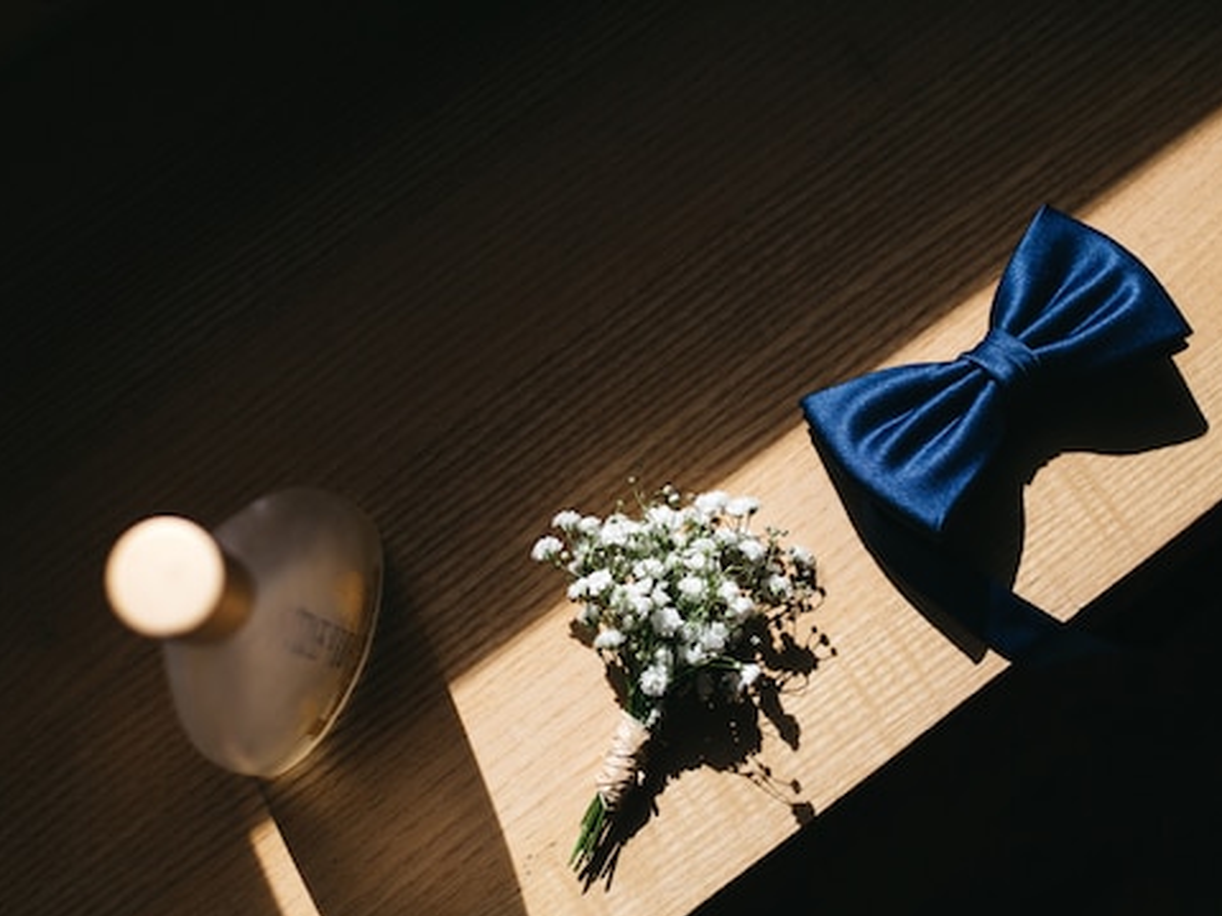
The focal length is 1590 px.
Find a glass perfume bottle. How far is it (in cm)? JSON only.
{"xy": [256, 621], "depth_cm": 43.5}
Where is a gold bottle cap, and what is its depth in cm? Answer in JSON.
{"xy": [167, 577], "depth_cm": 39.8}
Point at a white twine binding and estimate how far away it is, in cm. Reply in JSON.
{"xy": [623, 761], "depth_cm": 47.4}
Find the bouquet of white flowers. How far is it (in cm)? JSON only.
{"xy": [672, 616], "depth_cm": 47.2}
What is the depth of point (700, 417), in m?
0.507
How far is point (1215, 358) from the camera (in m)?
0.497
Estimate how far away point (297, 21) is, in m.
0.524
